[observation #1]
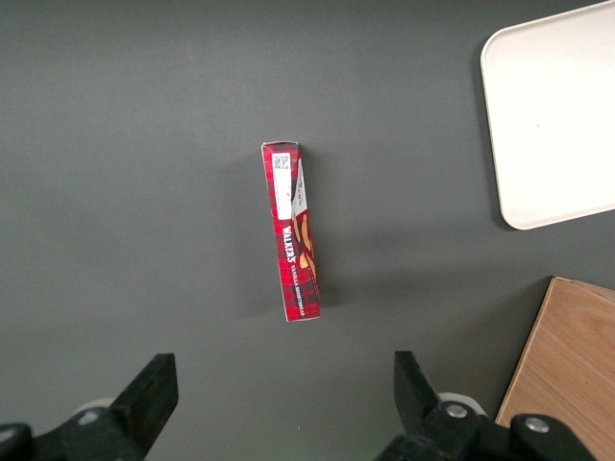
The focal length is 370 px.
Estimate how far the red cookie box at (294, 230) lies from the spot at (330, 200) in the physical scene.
Best guess: 11.1 cm.
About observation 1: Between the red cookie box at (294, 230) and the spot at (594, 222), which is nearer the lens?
The nearer one is the red cookie box at (294, 230).
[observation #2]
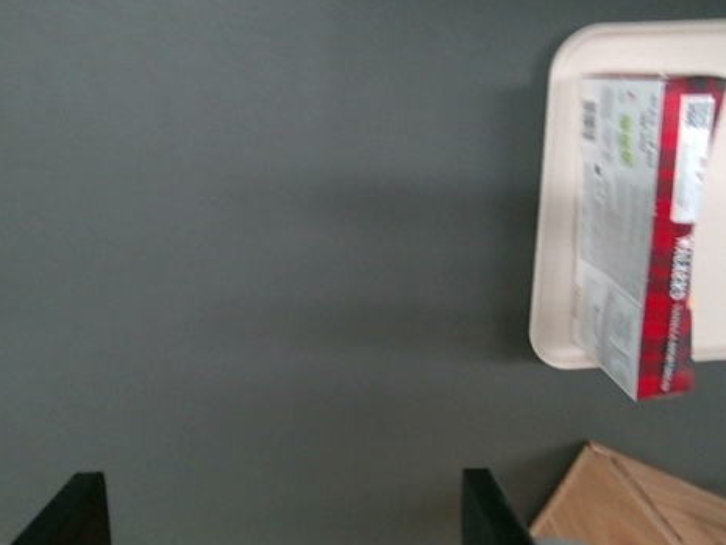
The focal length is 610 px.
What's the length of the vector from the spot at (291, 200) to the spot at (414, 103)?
roughly 11.4 cm
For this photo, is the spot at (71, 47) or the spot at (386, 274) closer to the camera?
The spot at (71, 47), it seems.
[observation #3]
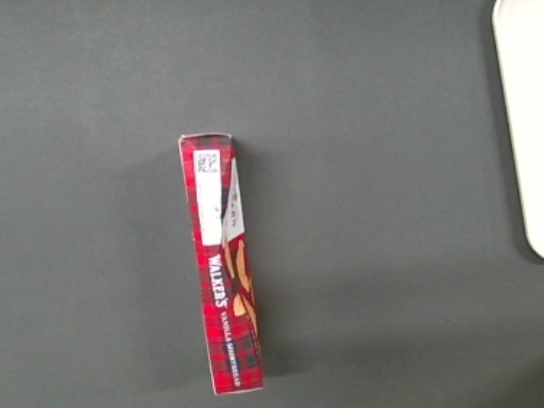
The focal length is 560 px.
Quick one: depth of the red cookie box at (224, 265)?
It's about 43.7 cm away.
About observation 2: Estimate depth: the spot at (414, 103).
About 44.2 cm.
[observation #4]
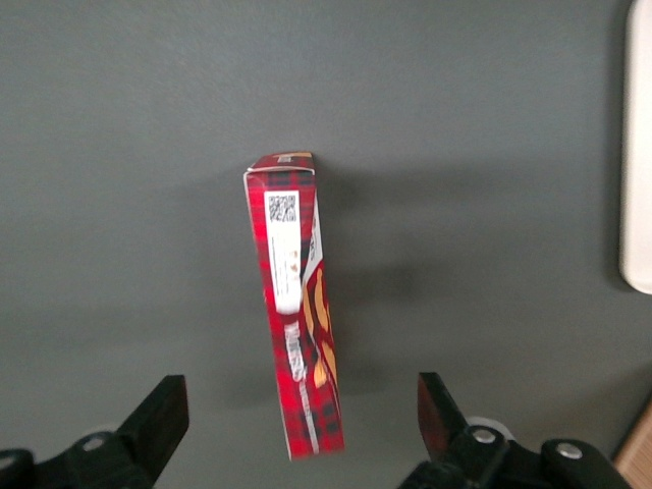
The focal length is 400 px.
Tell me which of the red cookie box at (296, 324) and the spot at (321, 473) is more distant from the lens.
It's the spot at (321, 473).
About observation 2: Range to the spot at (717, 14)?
About 44.9 cm.
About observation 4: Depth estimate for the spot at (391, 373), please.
38.9 cm from the camera.
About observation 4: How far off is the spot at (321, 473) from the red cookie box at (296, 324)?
26.5 cm
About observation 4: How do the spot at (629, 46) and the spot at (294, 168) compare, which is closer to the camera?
The spot at (294, 168) is in front.
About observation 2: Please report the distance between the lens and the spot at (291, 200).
I'd say 45.3 cm.
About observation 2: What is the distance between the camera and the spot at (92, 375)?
Somewhere near 47.8 cm.
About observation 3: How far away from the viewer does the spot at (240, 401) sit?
Depth: 55.3 cm.
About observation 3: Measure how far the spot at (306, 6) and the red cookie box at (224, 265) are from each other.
I get 25.3 cm.
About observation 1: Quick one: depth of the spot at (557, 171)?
50.8 cm or so.
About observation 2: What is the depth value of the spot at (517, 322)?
The depth is 50.7 cm.
